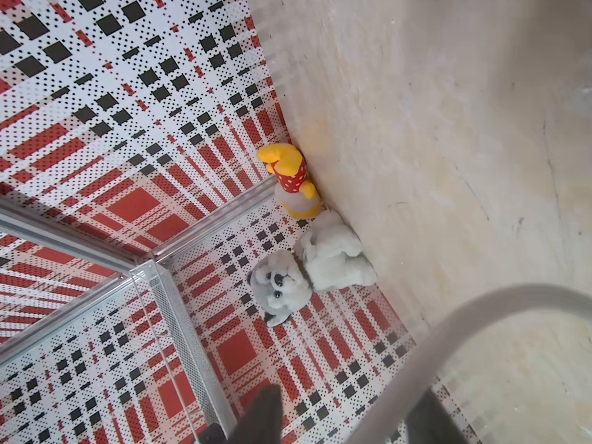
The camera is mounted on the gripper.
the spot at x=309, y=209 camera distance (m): 0.70
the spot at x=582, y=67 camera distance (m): 0.09
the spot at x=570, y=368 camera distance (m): 0.17
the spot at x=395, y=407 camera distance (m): 0.07
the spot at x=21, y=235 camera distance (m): 0.56
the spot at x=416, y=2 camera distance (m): 0.15
